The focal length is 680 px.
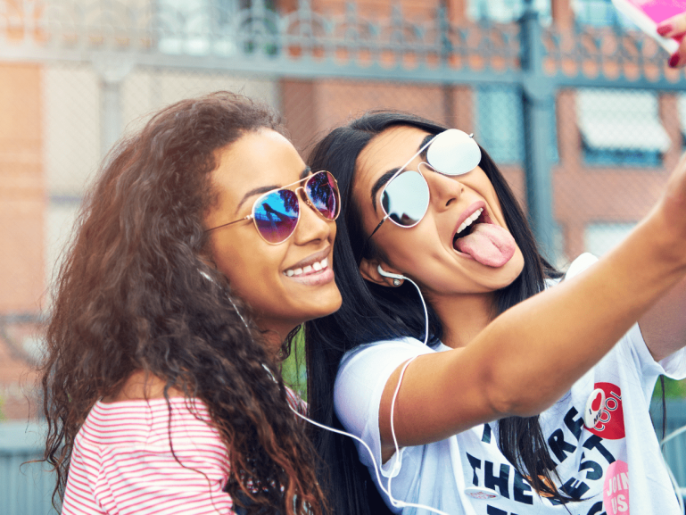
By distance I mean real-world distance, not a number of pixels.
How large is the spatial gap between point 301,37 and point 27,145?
641 centimetres

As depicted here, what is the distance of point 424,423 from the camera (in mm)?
1271

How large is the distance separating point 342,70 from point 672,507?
326 centimetres

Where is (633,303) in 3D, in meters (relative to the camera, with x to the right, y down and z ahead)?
(0.38, 0.06, 0.91)

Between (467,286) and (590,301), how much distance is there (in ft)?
2.55

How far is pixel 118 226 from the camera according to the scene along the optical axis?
1.52m

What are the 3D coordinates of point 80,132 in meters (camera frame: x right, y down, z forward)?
(-3.58, -1.71, 9.16)

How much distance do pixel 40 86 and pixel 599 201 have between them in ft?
28.8

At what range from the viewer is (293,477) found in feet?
4.53

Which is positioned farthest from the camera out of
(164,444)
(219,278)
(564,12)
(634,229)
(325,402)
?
(564,12)

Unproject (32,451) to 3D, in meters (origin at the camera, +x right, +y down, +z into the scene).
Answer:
(-1.68, 1.05, 3.61)

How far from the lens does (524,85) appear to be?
171 inches

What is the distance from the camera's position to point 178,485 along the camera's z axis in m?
1.17

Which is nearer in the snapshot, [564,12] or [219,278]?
[219,278]

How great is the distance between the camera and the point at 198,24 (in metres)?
4.19

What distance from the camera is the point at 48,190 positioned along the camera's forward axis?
30.1 feet

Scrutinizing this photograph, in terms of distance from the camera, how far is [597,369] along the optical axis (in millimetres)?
1539

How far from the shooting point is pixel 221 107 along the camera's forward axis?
5.26 feet

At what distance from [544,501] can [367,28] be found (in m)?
3.36

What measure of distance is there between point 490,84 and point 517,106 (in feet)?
1.01

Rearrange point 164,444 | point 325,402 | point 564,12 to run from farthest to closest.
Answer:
point 564,12
point 325,402
point 164,444

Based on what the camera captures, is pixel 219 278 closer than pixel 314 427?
Yes
